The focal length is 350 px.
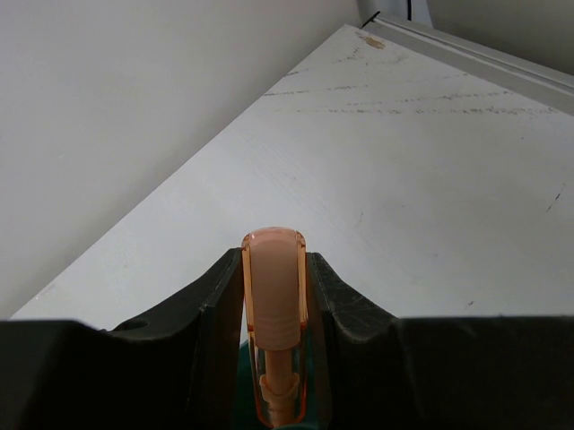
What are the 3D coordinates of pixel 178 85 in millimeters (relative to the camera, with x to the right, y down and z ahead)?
(-116, -141, 365)

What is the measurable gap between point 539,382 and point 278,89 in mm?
405

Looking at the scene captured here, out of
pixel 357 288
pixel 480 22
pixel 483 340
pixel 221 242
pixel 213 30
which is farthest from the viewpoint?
pixel 480 22

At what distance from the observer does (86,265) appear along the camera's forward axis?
38.5 centimetres

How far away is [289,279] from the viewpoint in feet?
0.446

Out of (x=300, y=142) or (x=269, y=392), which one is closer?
(x=269, y=392)

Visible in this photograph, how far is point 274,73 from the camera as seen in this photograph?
0.415m

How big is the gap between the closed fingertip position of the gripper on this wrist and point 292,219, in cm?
16.1

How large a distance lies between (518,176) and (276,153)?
0.686 ft

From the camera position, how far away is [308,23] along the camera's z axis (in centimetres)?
40.4

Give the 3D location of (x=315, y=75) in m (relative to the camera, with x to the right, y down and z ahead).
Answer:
(0.028, -0.160, 0.387)

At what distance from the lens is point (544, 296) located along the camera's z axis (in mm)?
212

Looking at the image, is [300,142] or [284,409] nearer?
[284,409]

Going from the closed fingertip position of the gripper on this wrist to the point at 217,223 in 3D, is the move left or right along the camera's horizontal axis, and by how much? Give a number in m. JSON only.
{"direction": "left", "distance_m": 0.064}

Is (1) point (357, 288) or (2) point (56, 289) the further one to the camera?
(2) point (56, 289)

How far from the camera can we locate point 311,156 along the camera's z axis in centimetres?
33.5

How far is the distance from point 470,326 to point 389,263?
0.233 m

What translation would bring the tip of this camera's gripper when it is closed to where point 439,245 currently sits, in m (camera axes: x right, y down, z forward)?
(0.113, 0.002, 0.102)

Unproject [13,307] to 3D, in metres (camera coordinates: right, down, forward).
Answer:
(-0.323, 0.102, 0.405)

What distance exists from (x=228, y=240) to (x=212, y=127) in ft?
0.522

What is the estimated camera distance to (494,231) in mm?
240

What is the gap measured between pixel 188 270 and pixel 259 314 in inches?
8.17

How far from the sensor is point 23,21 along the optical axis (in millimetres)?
273

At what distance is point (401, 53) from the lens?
0.353 metres

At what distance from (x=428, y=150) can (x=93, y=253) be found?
0.361m

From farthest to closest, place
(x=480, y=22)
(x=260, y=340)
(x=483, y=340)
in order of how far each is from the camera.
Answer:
(x=480, y=22), (x=260, y=340), (x=483, y=340)

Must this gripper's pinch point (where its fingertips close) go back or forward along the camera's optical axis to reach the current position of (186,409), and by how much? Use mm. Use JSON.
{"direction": "back", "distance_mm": 84}
